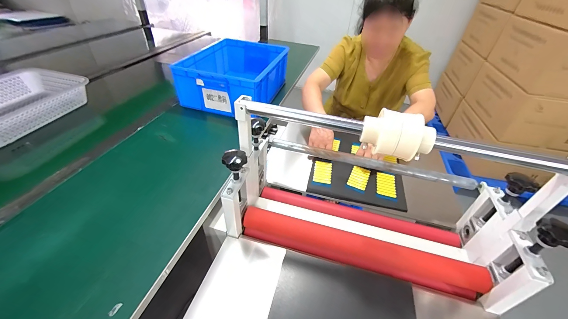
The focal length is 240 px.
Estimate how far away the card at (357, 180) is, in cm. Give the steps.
Edges: (362, 167), (354, 189)
True size ≈ 6.9 cm
Size in pixels = √((362 − 354)² + (189 − 167)²) = 23 px
Depth = focal length × true size ÷ size in pixels = 240 × 6.9 ÷ 23 = 72.0 cm
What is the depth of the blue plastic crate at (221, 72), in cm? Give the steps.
Edges: (169, 67), (285, 80)
True size ≈ 44.9 cm
Size in pixels = √((285 − 169)² + (80 − 67)²) = 117 px
Depth = focal length × true size ÷ size in pixels = 240 × 44.9 ÷ 117 = 92.1 cm
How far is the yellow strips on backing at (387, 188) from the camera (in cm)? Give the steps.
Edges: (386, 173), (387, 199)
True size ≈ 7.6 cm
Size in pixels = √((387 − 386)² + (199 − 173)²) = 26 px
Depth = focal length × true size ÷ size in pixels = 240 × 7.6 ÷ 26 = 70.2 cm
